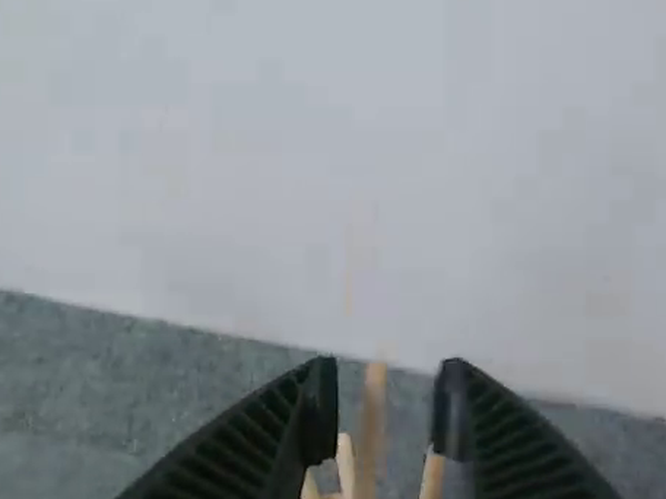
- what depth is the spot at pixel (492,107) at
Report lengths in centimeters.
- 33.2 cm
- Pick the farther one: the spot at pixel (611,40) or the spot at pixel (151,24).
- the spot at pixel (151,24)
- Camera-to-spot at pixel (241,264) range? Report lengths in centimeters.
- 44.4 cm
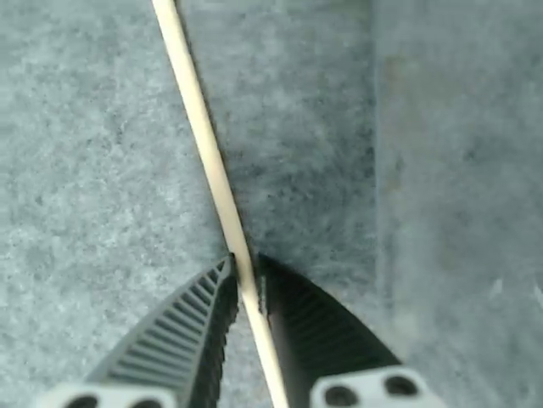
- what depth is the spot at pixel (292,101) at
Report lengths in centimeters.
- 9.2 cm
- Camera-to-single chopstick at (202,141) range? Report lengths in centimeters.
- 9.7 cm
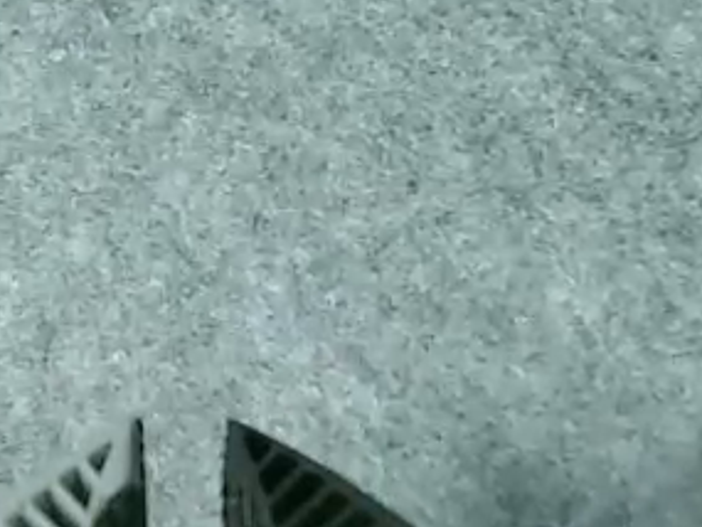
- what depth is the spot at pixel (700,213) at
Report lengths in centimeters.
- 21.8 cm
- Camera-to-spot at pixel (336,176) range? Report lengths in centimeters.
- 22.2 cm
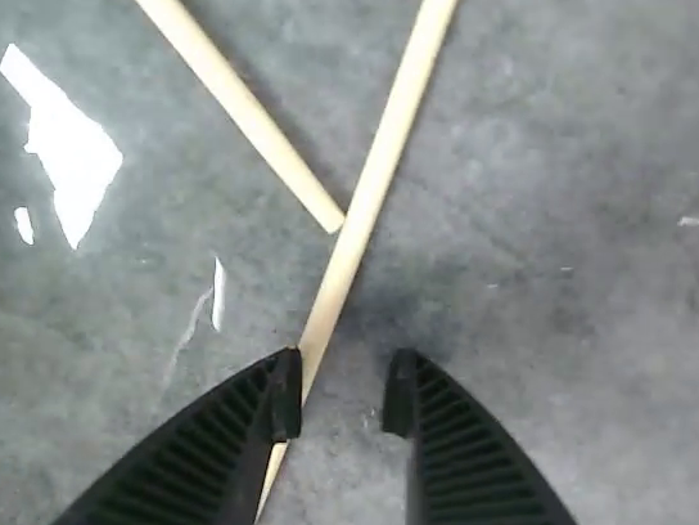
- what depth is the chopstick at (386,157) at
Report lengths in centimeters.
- 10.8 cm
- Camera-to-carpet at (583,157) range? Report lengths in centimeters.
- 11.1 cm
